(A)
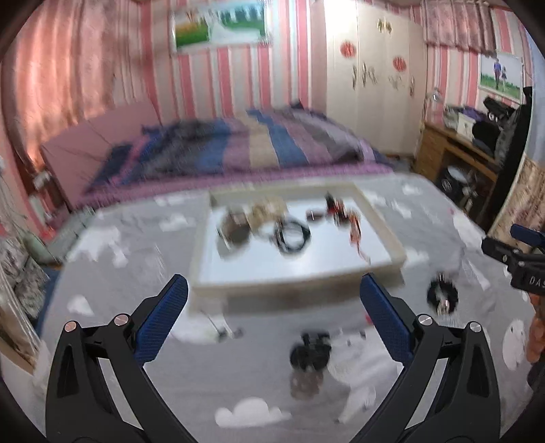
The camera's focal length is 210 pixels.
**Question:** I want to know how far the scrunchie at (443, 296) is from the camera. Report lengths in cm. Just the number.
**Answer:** 24.4

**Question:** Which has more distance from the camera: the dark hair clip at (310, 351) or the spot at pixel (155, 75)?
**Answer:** spot at pixel (155, 75)

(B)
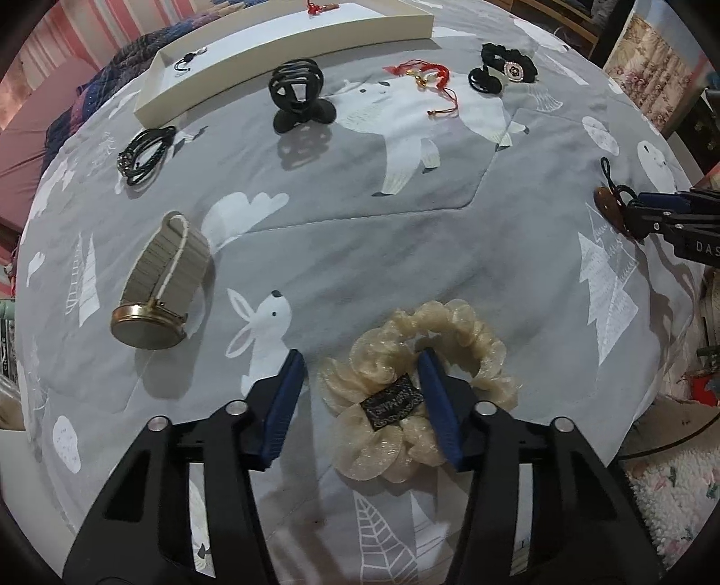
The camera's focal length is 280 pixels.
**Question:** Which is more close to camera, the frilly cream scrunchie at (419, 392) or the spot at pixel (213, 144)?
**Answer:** frilly cream scrunchie at (419, 392)

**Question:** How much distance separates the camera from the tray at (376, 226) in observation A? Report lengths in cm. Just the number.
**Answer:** 37.5

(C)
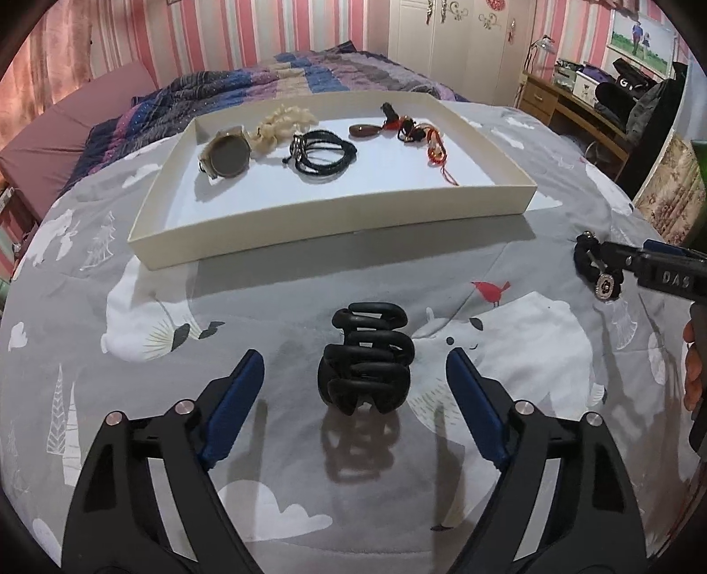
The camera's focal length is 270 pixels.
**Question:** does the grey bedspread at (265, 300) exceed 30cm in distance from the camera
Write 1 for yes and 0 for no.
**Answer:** 0

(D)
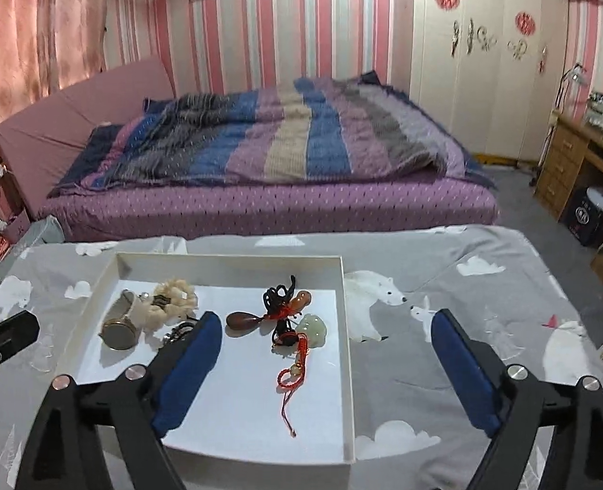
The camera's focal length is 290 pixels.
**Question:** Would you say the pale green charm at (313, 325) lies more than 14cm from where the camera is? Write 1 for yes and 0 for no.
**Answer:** 1

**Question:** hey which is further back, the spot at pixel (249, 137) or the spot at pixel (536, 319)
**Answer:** spot at pixel (249, 137)

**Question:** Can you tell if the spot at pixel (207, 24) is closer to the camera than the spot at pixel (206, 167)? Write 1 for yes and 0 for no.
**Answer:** 0

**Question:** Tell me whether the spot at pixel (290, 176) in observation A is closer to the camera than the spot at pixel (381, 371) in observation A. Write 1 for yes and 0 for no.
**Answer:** 0

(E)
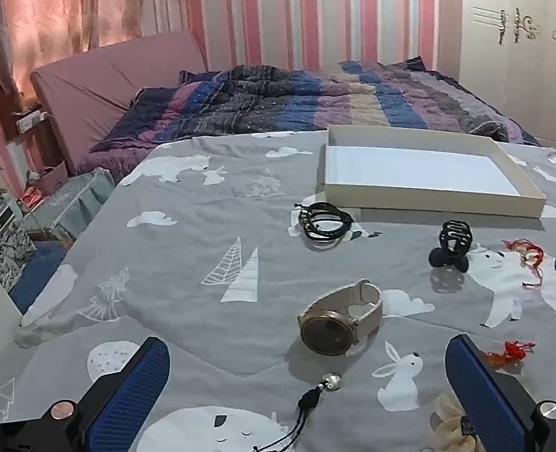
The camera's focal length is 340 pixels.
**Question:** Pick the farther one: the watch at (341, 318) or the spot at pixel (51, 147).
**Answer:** spot at pixel (51, 147)

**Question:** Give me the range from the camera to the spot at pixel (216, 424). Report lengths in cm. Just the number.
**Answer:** 21.7

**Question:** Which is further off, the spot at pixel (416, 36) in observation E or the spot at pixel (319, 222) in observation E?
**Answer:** spot at pixel (416, 36) in observation E

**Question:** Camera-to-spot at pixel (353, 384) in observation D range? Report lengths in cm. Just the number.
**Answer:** 26.6

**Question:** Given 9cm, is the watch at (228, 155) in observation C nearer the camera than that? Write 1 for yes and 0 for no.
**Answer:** 0

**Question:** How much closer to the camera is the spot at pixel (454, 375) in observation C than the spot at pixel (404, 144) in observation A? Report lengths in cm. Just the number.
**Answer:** 241.2

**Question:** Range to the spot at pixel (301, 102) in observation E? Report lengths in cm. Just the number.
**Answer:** 168.3

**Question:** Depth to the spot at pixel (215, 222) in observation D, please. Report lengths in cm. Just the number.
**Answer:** 106.3

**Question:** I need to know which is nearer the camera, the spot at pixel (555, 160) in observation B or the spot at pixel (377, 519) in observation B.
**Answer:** spot at pixel (377, 519) in observation B

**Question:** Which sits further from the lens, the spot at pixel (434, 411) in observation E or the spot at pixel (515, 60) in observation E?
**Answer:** spot at pixel (515, 60) in observation E

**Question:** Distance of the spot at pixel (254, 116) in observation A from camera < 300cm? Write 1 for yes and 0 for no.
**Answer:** 1

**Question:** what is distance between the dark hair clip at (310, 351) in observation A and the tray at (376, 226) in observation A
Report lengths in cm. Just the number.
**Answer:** 28.0

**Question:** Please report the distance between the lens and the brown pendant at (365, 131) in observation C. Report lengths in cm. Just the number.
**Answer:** 27.5

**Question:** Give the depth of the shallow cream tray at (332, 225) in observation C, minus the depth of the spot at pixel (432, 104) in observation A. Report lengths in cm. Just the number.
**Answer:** -180.6

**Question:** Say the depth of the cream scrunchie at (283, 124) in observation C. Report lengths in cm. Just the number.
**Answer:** 24.5

